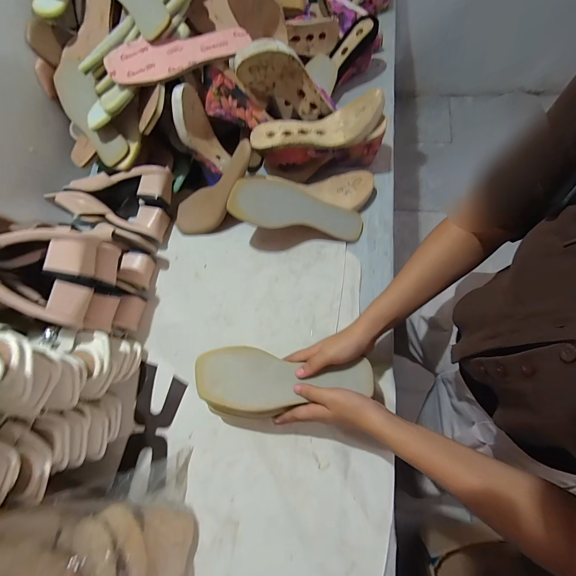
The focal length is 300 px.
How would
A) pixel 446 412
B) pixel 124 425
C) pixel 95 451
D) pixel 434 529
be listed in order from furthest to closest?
pixel 434 529 > pixel 446 412 > pixel 124 425 > pixel 95 451

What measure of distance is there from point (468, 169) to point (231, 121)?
1236 mm

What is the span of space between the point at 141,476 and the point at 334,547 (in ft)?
0.986

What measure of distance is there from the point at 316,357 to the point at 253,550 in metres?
0.289

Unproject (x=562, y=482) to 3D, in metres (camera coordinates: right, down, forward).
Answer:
(0.348, 0.247, 0.376)

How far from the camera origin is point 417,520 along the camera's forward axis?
919mm

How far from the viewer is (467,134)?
140.3cm

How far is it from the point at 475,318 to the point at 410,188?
1255 millimetres

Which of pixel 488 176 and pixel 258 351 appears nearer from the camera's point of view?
pixel 258 351

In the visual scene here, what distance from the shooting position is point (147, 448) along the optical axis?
0.485 meters

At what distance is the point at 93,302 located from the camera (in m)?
0.458

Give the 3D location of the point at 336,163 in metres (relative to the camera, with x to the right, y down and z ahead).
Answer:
(0.095, -0.246, 0.586)

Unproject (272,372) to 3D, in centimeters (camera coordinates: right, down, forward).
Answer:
(-2.1, 11.6, 40.7)

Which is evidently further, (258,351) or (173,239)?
(173,239)

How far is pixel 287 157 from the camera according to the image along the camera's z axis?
55.1 centimetres

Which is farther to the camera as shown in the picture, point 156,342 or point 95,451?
point 156,342

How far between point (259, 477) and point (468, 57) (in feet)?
6.082

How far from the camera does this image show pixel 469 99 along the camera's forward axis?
1.443 metres

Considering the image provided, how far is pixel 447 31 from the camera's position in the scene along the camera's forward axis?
1.261 metres

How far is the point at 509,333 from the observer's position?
0.880 ft

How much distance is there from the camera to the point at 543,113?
133.5 cm

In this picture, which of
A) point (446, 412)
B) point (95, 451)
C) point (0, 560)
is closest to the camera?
point (0, 560)
